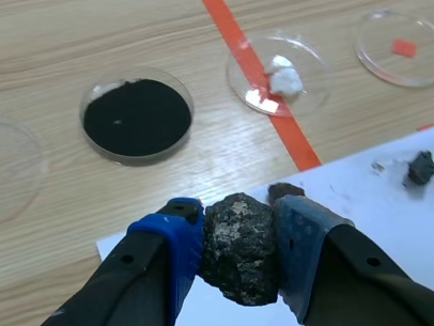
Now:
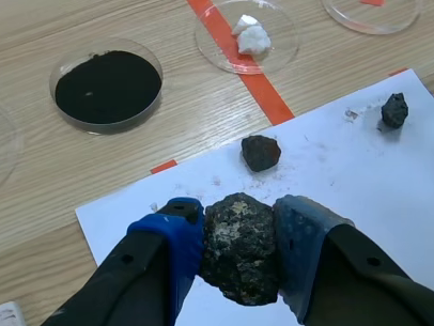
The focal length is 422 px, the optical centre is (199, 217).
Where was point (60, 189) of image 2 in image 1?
[83, 219]
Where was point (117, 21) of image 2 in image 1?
[150, 49]
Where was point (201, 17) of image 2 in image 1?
[234, 53]
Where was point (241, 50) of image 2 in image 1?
[272, 91]
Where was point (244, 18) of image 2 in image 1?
[277, 59]
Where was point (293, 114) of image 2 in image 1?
[320, 162]
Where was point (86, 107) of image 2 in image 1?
[114, 136]
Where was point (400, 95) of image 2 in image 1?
[428, 153]
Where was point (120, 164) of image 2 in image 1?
[145, 198]
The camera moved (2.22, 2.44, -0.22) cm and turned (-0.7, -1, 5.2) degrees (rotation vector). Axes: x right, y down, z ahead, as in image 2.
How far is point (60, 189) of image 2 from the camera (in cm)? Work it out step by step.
Match in image 1: (83, 219)
Lens distortion: small
With the camera's turn undone = (83, 219) rotated by (0.7, 1, -5.2) degrees = (91, 224)
Disparity in y = 224 − 189 = 35 px
Pixels from centre = 224 − 217 = 7 px
Depth = (focal length × move down − pixels from centre × move ahead) / disparity = (422 × 2.44 − 7 × (-0.22)) / 35 = (1029.68 − (-1.54)) / 35 = 1031.22 / 35 = 29.5 cm
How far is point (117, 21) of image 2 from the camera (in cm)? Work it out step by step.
Match in image 1: (150, 49)
Lens distortion: small
With the camera's turn undone = (150, 49) rotated by (0.7, 1, -5.2) degrees = (142, 48)
Disparity in y = 48 − 21 = 27 px
Pixels from centre = 48 − 217 = -169 px
Depth = (focal length × move down − pixels from centre × move ahead) / disparity = (422 × 2.44 − (-169) × (-0.22)) / 27 = (1029.68 − 37.18) / 27 = 992.5 / 27 = 36.8 cm
